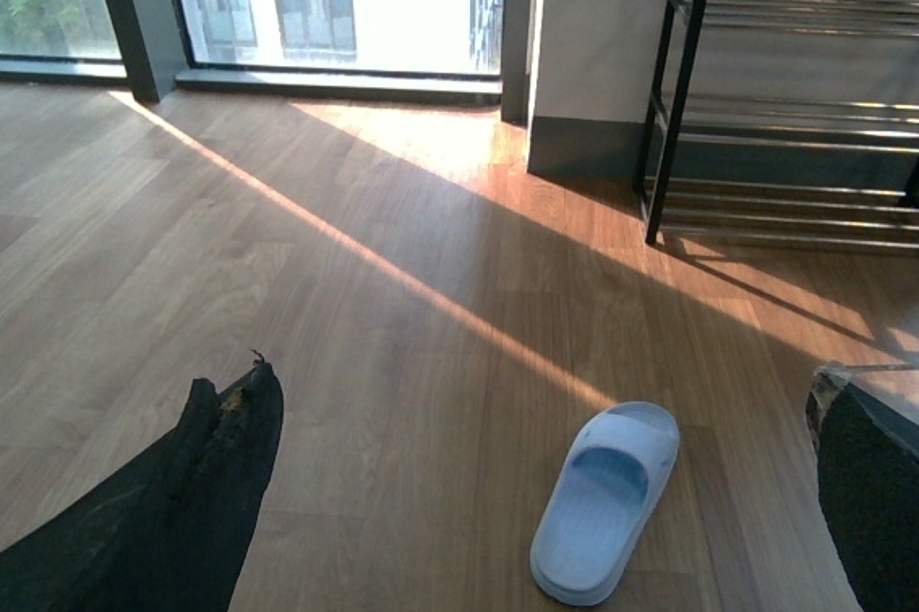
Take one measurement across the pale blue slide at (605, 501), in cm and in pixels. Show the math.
True size: about 8.8 cm
Edges: (559, 479), (645, 521)
Size in the image = sqrt((645 - 559)^2 + (521 - 479)^2) = 96 px
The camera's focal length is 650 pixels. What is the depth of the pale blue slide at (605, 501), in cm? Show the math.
Depth = focal length * true size / size in the image = 650 * 8.8 / 96 = 59.6 cm
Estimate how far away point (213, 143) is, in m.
1.358
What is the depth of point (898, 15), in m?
1.044
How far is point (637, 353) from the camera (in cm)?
81.4
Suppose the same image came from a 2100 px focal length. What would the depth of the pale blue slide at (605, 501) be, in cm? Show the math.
Depth = focal length * true size / size in the image = 2100 * 8.8 / 96 = 192.5 cm
